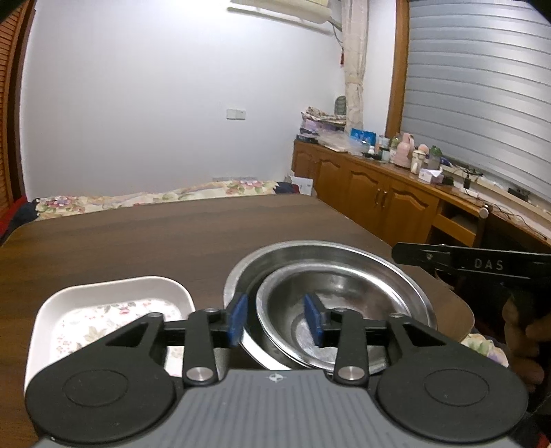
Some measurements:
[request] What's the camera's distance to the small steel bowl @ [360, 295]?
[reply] 22.0 centimetres
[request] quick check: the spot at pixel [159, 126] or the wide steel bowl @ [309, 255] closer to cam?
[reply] the wide steel bowl @ [309, 255]
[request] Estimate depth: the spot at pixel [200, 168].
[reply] 206.7 centimetres
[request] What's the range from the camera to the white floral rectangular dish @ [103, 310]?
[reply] 19.1 centimetres
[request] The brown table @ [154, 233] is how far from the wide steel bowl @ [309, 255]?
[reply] 25.2 centimetres
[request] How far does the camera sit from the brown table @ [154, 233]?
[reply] 35.9 centimetres
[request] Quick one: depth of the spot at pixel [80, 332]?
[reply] 16.1 centimetres
